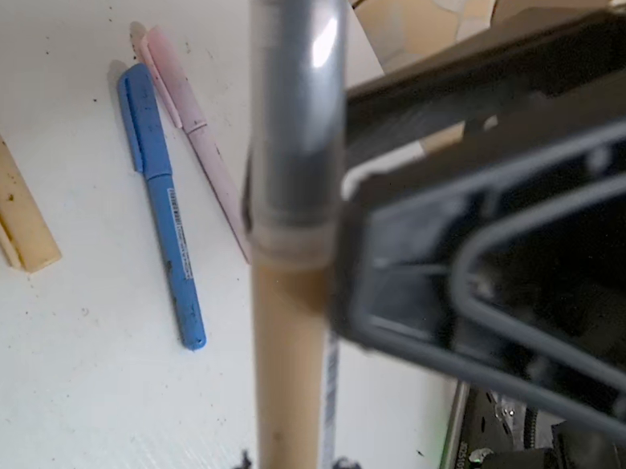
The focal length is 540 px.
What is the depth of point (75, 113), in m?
0.25
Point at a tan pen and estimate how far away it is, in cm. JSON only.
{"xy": [290, 364], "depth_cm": 6.5}
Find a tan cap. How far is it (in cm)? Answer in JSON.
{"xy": [2, 192], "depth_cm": 20.0}
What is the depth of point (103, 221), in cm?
24.1
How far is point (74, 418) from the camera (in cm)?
20.3
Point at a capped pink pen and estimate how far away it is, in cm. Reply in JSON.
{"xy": [184, 113], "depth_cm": 29.7}
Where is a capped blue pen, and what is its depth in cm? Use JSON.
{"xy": [162, 214], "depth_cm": 26.1}
